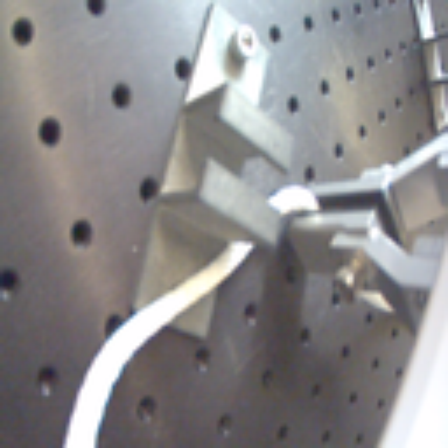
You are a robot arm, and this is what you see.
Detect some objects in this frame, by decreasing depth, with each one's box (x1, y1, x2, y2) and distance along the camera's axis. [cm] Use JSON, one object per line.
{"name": "silver screw", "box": [231, 24, 259, 63], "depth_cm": 13.0}
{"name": "gray metal bracket", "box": [136, 7, 294, 336], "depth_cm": 9.5}

